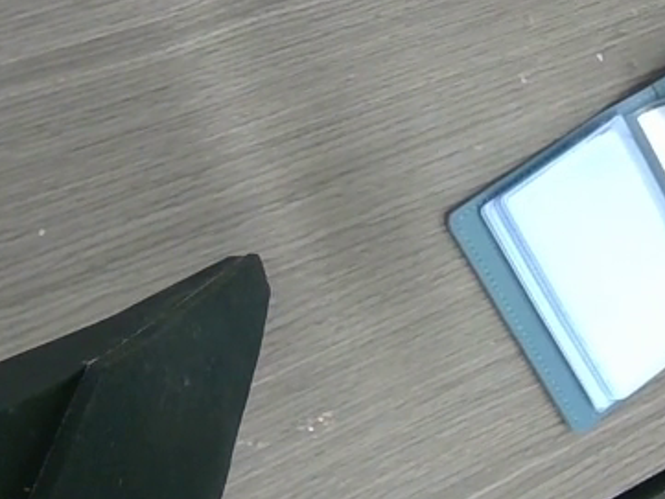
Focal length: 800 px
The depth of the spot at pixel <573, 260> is 29.4 centimetres.
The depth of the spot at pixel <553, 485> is 31.6 centimetres.
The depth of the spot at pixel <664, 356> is 30.2 centimetres.
